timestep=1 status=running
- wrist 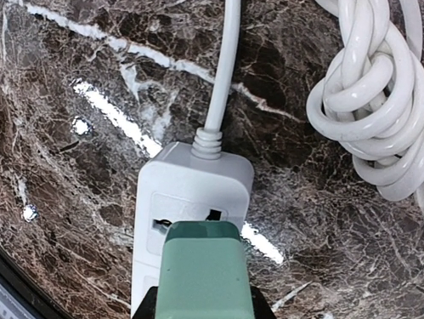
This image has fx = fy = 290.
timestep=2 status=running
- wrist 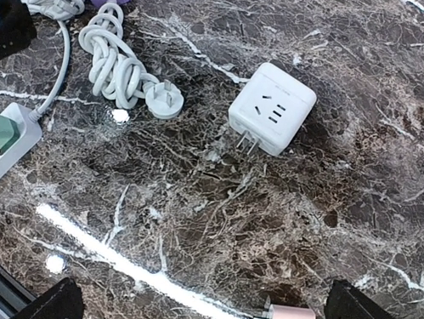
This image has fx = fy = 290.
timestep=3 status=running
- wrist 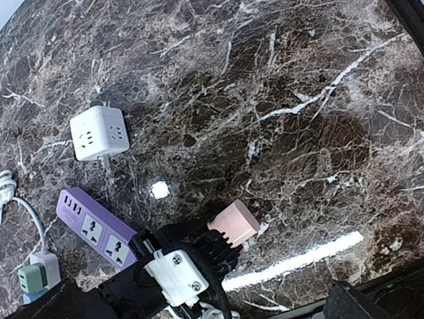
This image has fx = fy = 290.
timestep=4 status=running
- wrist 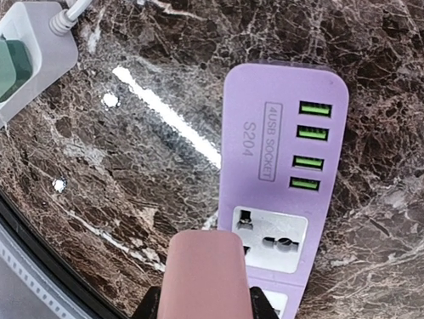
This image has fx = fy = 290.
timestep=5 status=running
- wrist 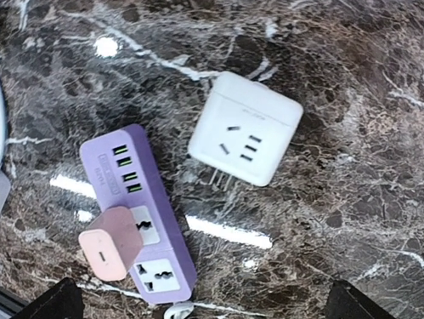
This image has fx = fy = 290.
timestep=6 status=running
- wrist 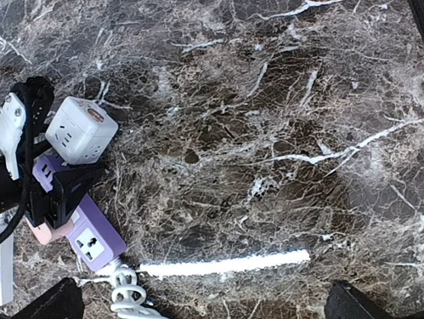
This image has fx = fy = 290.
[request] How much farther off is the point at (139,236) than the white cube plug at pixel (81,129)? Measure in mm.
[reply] 55 millimeters
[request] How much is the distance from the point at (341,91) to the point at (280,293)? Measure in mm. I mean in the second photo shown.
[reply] 216 millimeters
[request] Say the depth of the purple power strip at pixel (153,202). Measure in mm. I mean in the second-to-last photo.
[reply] 219 millimeters
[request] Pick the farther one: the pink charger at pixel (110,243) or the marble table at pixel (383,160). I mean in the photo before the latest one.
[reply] The marble table
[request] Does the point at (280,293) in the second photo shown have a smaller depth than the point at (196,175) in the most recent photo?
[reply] Yes
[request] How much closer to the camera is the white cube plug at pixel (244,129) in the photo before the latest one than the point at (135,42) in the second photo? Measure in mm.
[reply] 138 millimeters
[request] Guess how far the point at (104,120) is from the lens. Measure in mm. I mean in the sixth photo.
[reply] 300 millimeters
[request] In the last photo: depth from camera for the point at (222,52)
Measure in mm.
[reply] 305 millimeters
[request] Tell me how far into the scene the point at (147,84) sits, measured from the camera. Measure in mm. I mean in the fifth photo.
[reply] 228 millimeters
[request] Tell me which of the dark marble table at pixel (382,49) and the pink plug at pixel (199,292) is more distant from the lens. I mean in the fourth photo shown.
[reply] The dark marble table
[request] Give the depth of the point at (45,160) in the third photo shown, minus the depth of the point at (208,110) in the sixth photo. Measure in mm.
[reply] 137 millimeters
